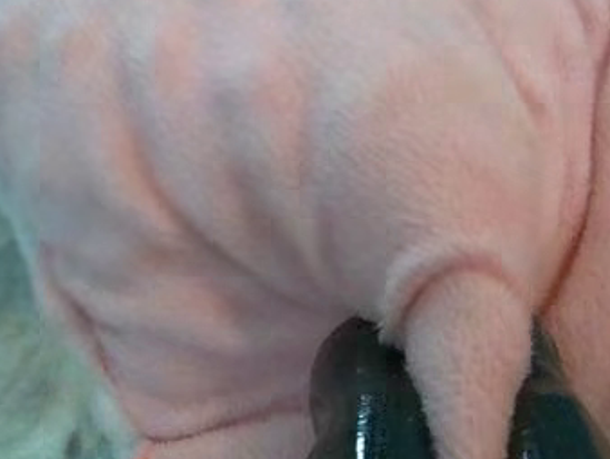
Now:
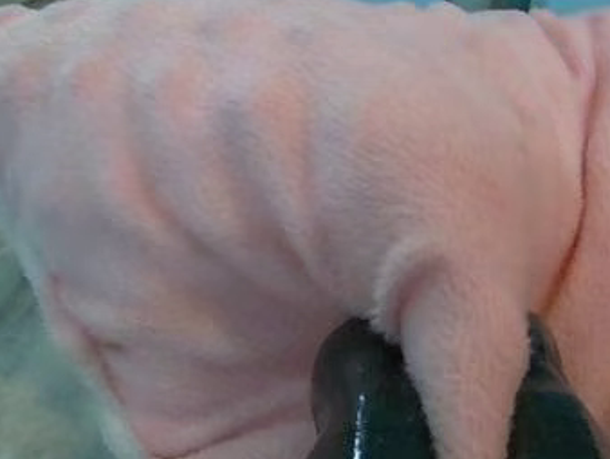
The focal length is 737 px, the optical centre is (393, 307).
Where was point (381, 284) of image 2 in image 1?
moved
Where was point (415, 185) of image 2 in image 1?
moved
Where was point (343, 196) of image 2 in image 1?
moved
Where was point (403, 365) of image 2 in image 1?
on the gripper
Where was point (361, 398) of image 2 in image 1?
on the gripper
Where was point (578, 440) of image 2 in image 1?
on the gripper
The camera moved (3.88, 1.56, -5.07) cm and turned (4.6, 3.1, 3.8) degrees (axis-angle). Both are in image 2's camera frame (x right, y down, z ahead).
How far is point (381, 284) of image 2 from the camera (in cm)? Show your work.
Same point in image 1: it moved, so can't triangulate
Estimated depth: about 7.6 cm
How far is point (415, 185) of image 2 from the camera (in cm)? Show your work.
Same point in image 1: it moved, so can't triangulate
Estimated depth: about 7.7 cm
